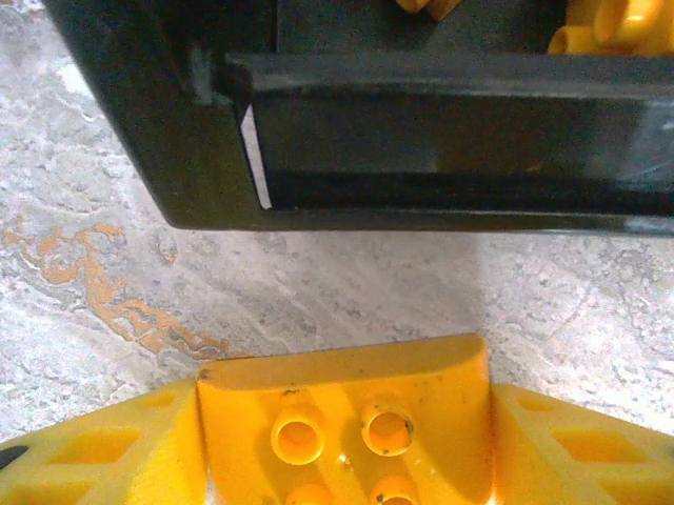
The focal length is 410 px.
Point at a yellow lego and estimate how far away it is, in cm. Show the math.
Position in the image: (377, 425)
Opposite edges: (204, 430), (489, 419)
Size in the image = √((489 - 204)² + (430 - 419)²) = 285 px
Actual size ≈ 5.8 cm
Distance from the camera = focal length × actual size / size in the image = 410 × 5.8 / 285 = 8.3 cm
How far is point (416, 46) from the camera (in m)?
0.085
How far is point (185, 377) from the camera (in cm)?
9.5
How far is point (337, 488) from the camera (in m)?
0.078
